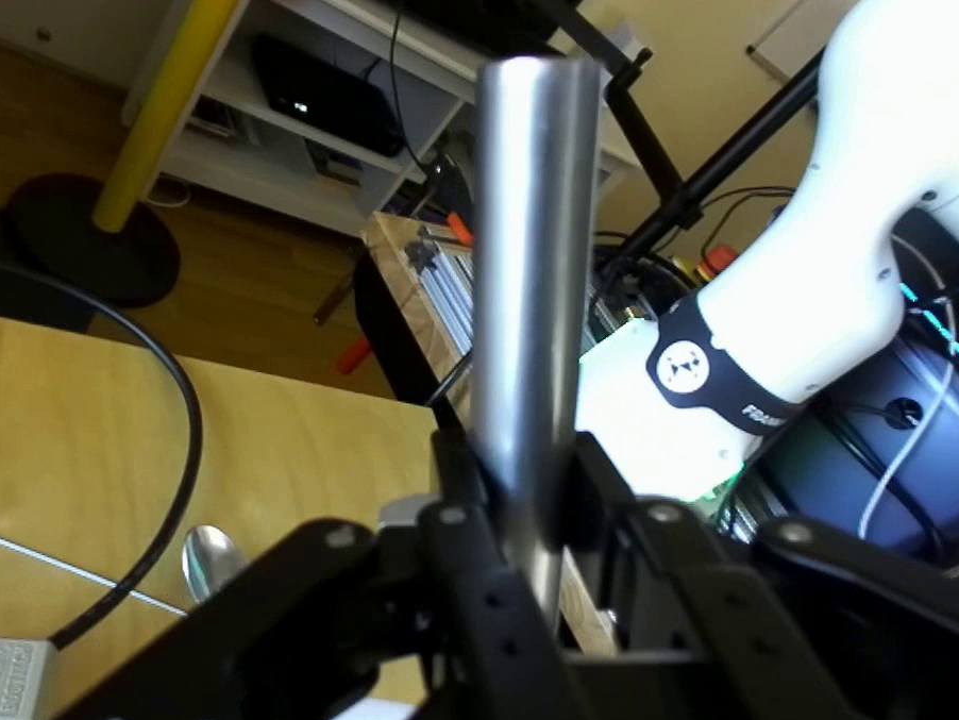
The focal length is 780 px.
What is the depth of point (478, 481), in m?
0.14
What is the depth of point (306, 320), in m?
1.77
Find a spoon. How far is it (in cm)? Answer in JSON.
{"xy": [211, 562], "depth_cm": 39.1}
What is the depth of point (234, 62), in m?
1.59
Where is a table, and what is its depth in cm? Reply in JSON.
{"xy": [287, 435], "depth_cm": 50.5}
